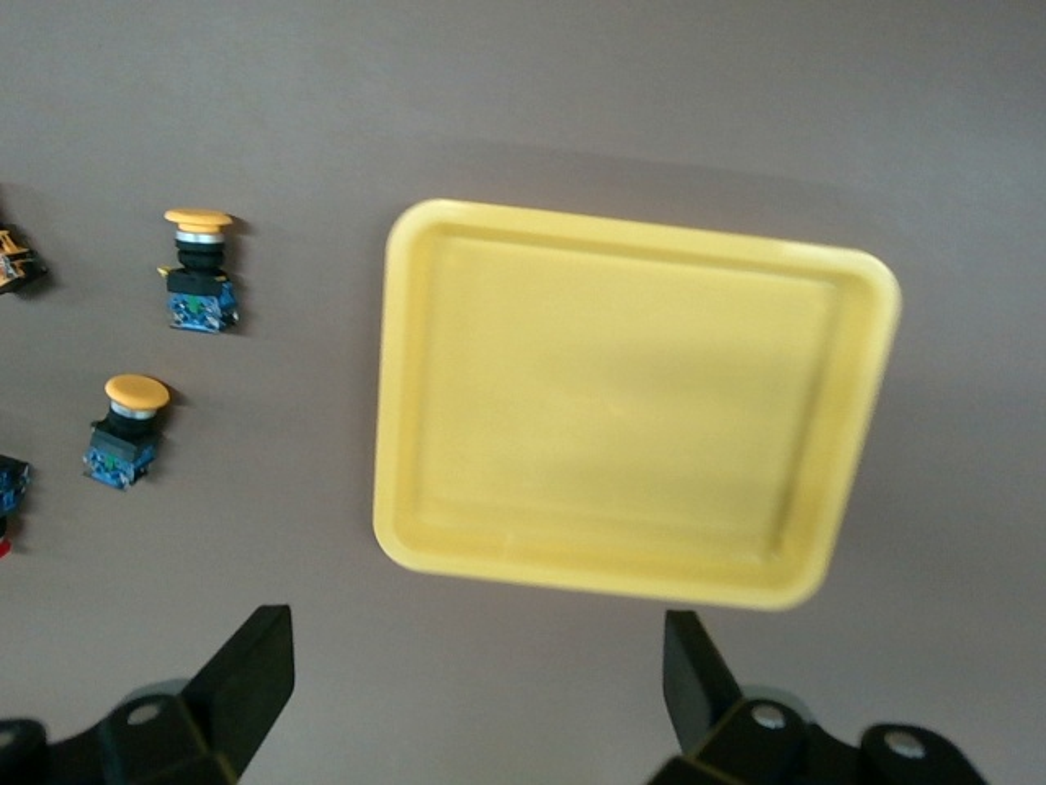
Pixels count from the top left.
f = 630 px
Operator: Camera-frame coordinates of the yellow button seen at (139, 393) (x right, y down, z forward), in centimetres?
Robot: (-26.8, -0.1, 43.4)
